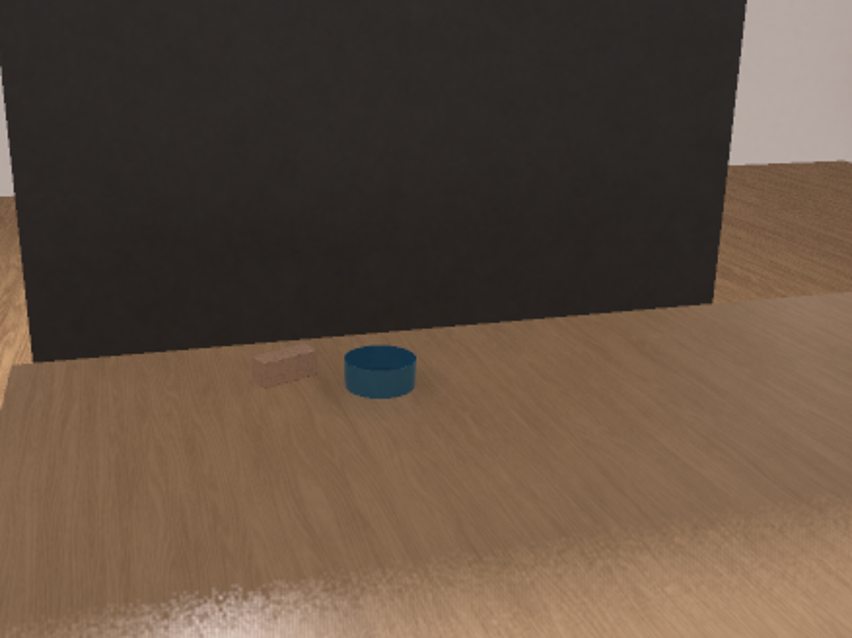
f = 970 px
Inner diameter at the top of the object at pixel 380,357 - 7.4 centimeters
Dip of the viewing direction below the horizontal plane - 19°
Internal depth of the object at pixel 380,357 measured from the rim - 2.6 centimeters
